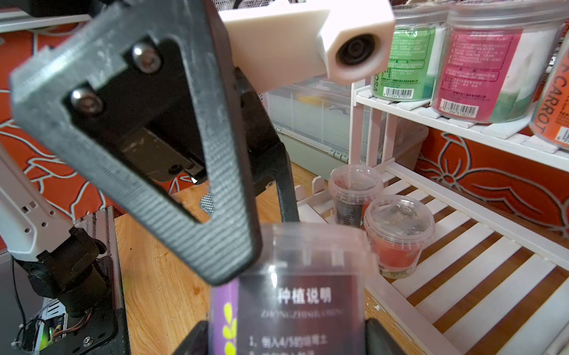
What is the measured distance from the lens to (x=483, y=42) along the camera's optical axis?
21.3 centimetres

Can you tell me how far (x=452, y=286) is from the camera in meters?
0.263

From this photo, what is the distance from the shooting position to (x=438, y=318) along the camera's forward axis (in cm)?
23.8

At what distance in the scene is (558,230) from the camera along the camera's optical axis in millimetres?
478

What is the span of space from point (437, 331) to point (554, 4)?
0.261 meters

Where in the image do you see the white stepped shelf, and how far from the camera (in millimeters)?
[480, 243], 308 millimeters

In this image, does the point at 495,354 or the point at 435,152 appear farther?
the point at 435,152

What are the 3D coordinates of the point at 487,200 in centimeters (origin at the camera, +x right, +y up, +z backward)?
(46.5, -5.0, -57.0)

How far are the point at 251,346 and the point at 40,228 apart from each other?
1.441 feet

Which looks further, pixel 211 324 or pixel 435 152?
pixel 435 152

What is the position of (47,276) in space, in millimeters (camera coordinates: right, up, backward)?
(-348, -136, -366)

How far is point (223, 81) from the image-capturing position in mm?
67

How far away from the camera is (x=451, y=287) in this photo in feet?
0.859

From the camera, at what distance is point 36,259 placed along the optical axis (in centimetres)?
35.3

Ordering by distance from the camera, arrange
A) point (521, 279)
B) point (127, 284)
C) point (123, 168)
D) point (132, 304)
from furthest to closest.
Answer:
1. point (127, 284)
2. point (132, 304)
3. point (521, 279)
4. point (123, 168)

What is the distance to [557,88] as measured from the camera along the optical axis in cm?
18.6

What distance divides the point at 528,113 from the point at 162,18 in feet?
1.009

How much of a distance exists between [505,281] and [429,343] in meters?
0.123
